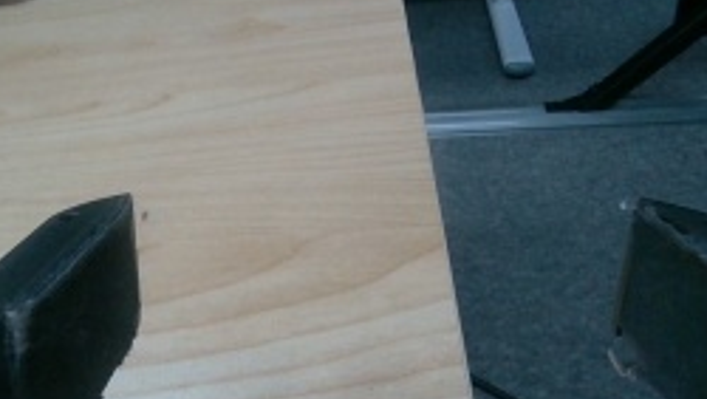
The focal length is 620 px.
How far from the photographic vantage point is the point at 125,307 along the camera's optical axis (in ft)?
0.288

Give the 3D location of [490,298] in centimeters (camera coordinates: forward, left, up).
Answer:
(92.3, -20.1, -14.7)

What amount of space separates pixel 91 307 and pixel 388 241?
0.118 m

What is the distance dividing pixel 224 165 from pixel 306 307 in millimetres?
78

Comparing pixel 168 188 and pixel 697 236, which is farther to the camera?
pixel 168 188

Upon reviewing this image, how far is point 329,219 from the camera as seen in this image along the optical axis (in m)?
0.197

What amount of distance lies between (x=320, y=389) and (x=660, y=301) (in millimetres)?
86

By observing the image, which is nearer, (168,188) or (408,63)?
(168,188)

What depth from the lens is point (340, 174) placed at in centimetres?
21.5

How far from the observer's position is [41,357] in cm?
6.5

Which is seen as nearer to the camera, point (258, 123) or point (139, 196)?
point (139, 196)

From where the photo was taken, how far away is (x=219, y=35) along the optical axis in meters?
0.313

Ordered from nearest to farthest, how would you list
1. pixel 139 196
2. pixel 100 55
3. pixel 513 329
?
1. pixel 139 196
2. pixel 100 55
3. pixel 513 329

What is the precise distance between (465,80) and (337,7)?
1112 millimetres

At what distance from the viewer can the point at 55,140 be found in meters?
0.250

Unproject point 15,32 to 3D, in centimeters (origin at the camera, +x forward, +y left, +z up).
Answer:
(34.7, 19.7, 9.8)

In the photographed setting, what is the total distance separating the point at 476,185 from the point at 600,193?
208 mm

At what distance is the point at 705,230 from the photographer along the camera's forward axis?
0.084 m

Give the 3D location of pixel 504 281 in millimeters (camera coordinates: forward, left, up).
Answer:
(946, -227, -125)

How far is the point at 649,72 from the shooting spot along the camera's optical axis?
118.1 cm

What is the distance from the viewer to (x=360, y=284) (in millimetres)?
175

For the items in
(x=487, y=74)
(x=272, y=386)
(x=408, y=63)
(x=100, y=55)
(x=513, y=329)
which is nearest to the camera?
(x=272, y=386)
